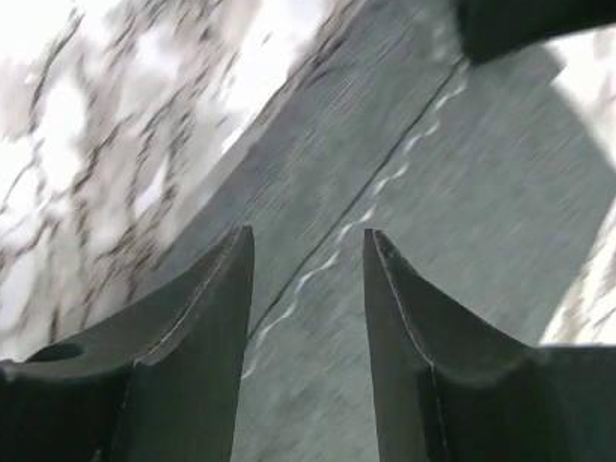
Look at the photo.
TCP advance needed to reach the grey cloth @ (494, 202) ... 7.2 cm.
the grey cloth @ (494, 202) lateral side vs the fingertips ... Right.
